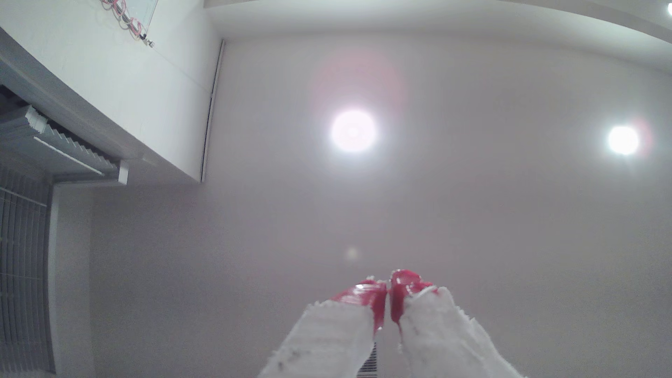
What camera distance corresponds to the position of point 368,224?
31.35 inches

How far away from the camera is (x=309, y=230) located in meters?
0.800

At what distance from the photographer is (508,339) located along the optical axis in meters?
0.722
